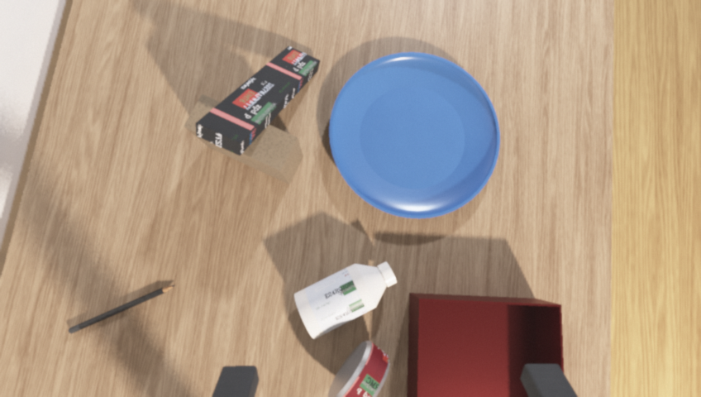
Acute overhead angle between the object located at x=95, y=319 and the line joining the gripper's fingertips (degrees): 23
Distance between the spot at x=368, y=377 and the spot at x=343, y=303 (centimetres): 8.5
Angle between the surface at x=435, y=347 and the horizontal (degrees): 0
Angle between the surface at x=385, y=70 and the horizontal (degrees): 24
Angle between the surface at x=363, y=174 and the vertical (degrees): 72
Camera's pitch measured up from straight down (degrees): 9
